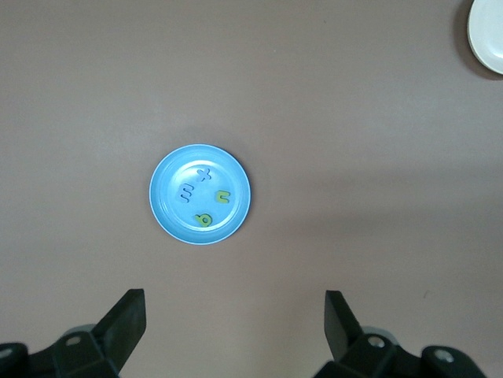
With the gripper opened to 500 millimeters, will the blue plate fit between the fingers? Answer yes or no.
Yes
